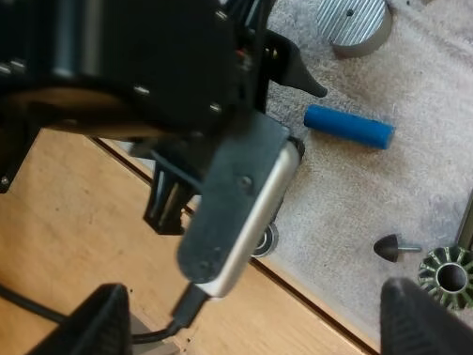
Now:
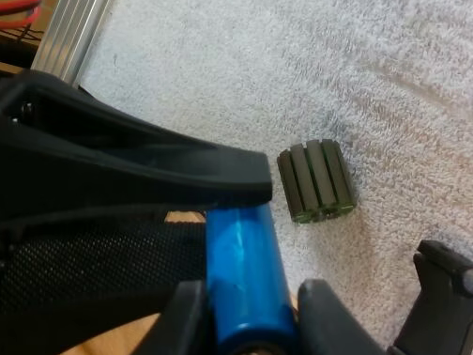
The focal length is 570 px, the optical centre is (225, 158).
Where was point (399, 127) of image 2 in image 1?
hidden
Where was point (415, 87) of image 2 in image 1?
hidden
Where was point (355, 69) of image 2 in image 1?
hidden
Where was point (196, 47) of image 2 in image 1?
out of view
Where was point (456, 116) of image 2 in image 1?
hidden
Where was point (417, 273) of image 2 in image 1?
hidden
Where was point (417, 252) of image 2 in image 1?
hidden
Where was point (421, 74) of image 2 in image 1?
hidden
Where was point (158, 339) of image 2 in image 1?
on the gripper
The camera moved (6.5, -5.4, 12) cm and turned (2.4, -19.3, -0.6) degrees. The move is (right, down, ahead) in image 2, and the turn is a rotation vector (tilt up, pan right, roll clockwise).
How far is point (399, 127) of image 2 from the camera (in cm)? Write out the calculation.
In image 1: hidden, so can't triangulate
Estimated depth: about 33.7 cm
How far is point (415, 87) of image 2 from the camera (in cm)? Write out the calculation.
In image 1: hidden, so can't triangulate
Estimated depth: about 33.3 cm
